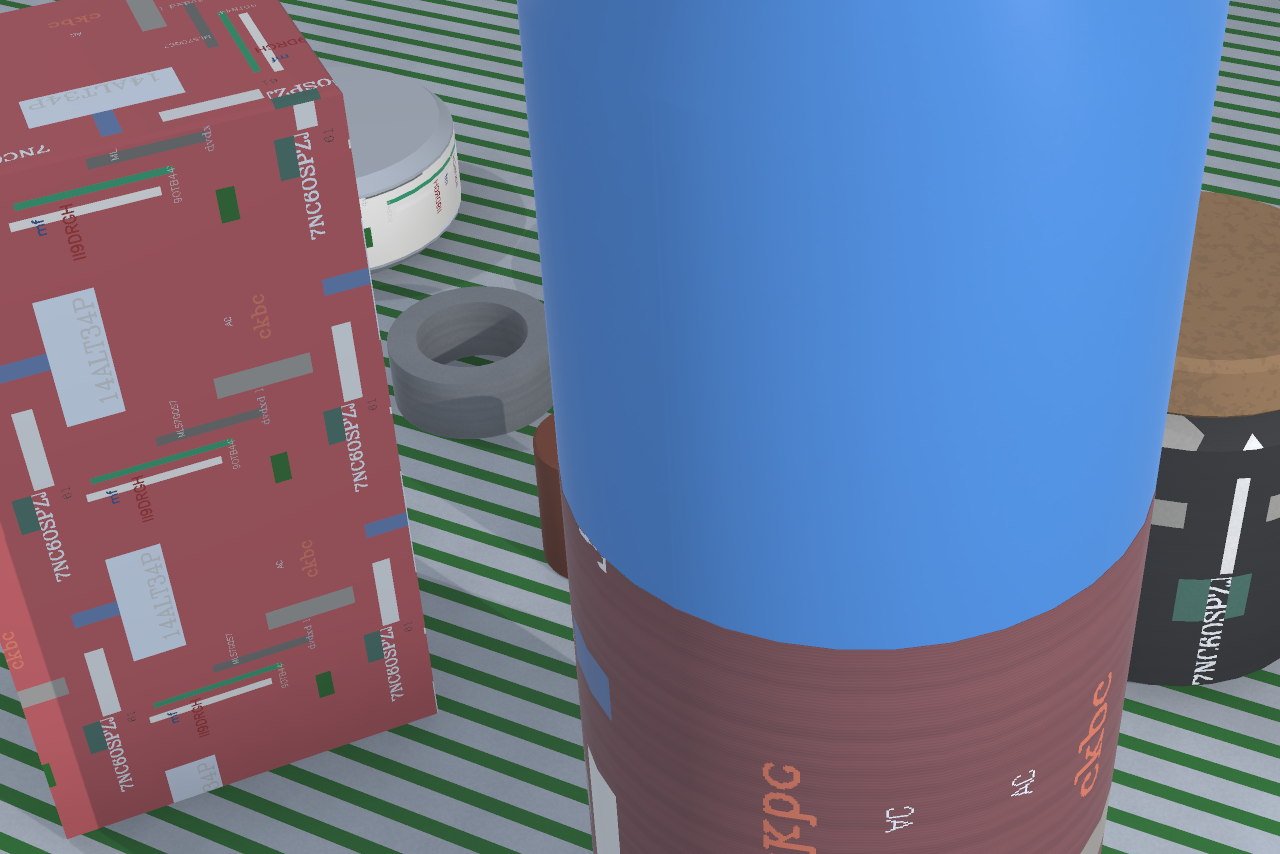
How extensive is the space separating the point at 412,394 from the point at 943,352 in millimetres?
334

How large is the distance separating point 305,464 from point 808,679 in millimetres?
175

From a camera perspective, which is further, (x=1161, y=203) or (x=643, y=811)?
(x=643, y=811)

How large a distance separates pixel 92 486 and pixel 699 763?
0.537ft

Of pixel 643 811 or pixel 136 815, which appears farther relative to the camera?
pixel 136 815

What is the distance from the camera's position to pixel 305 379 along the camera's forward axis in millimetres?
396

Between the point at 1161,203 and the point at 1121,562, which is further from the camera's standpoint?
the point at 1121,562

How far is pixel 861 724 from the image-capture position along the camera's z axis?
0.872ft

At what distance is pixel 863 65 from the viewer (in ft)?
0.684

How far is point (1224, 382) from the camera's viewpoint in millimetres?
404

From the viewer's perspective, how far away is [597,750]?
12.11 inches

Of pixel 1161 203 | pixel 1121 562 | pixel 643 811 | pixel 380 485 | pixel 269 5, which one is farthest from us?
pixel 380 485

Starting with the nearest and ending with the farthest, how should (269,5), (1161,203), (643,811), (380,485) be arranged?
(1161,203)
(643,811)
(269,5)
(380,485)

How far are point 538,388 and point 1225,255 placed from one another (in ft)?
0.649

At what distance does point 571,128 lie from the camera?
232mm

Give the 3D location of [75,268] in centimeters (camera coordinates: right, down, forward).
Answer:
(-10.4, -2.9, 36.1)

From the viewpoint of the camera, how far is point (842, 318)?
0.225 metres

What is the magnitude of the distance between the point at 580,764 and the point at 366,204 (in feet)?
0.716

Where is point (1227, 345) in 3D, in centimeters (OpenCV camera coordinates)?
(12.2, -1.7, 40.7)

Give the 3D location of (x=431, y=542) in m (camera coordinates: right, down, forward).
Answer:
(-0.055, 0.030, 0.515)

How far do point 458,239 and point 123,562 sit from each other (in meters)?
0.250

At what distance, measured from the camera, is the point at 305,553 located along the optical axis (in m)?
0.421

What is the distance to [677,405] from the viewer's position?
0.243m
